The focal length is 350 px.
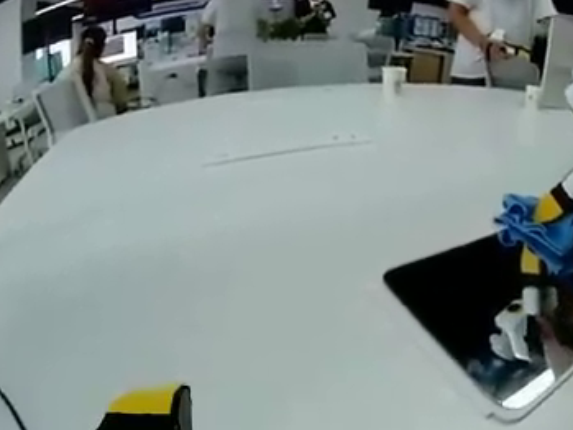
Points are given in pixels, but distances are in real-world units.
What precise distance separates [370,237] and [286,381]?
0.187 metres

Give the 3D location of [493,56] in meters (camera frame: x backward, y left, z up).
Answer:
(-1.385, -0.957, 0.833)

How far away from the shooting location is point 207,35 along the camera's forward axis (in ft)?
8.127

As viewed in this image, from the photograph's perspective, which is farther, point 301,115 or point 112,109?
point 112,109

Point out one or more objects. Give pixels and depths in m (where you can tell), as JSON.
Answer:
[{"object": "blue cloth", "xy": [537, 228], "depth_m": 0.292}, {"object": "wide white desk", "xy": [222, 269], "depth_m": 0.332}, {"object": "dark mirror", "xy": [504, 311]}]

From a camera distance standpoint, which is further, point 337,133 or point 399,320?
point 337,133

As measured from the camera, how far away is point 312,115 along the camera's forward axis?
82.0cm

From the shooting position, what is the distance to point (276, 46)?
117.6cm

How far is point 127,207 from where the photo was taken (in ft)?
1.591

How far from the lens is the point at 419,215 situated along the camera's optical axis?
38.4 centimetres

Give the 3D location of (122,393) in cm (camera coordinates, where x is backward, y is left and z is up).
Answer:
(-21.8, 13.4, -12.4)

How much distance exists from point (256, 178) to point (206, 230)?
146mm

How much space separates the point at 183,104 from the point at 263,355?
1129mm

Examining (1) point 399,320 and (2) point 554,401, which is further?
(1) point 399,320

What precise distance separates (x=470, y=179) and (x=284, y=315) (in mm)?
364

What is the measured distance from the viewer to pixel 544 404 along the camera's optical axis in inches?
6.17

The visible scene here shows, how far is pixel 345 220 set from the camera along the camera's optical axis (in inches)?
15.22

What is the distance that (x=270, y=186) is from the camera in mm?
489
